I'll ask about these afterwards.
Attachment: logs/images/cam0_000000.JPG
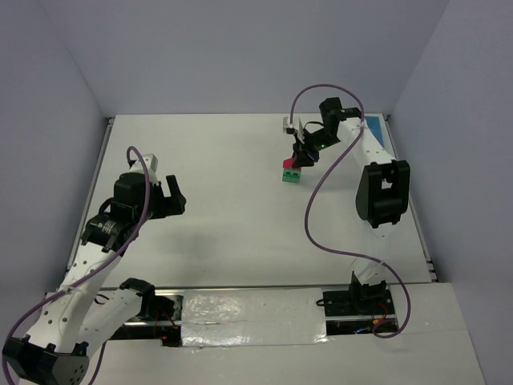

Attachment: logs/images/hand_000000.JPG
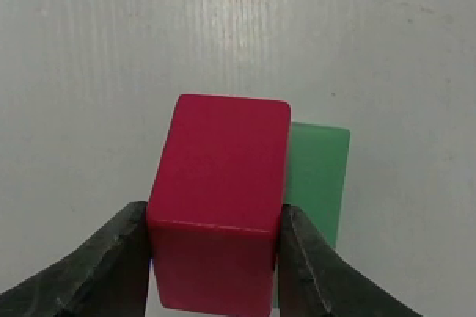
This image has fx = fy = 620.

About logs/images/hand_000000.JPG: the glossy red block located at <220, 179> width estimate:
0.03m
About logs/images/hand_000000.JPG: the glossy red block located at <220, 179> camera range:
0.14m
